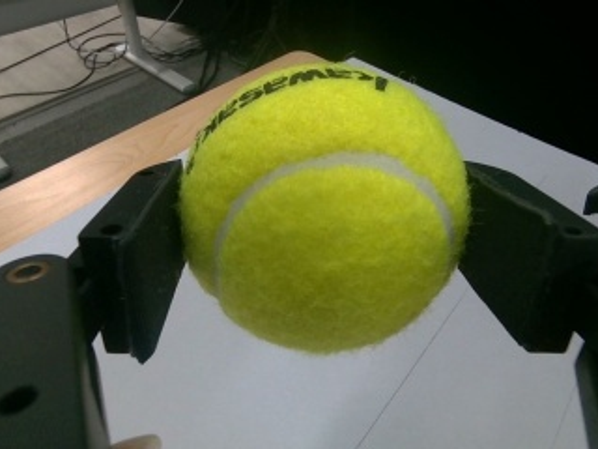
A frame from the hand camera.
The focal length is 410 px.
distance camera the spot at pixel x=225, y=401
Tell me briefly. Close to 10.2 inches.
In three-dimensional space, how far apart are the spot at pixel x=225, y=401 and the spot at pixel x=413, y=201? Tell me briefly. My estimate is 9.3 inches.
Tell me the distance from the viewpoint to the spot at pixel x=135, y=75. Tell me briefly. The spot at pixel x=135, y=75 sits about 73.7 inches away.
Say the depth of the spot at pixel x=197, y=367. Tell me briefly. Roughly 10.7 inches.
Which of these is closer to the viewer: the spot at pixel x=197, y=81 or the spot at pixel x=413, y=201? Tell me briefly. The spot at pixel x=413, y=201 is nearer.
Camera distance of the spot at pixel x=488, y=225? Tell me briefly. Somewhere near 3.5 inches.
